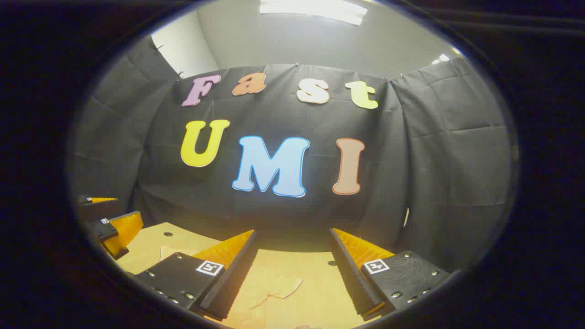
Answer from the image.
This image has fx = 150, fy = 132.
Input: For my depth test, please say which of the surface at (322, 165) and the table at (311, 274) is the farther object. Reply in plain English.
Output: The more distant is the surface at (322, 165).
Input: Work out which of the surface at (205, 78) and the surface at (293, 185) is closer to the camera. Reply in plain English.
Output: The surface at (293, 185) is closest.
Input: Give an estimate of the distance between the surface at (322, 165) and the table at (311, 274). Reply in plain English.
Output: Estimated: 0.564 m.
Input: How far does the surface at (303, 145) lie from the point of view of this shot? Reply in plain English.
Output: That's 0.679 m.
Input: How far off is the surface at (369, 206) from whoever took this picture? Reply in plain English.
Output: Roughly 0.655 m from the viewpoint.
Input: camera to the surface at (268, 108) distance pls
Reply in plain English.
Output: 0.738 m.
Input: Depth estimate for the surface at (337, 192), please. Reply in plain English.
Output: Depth: 0.650 m.
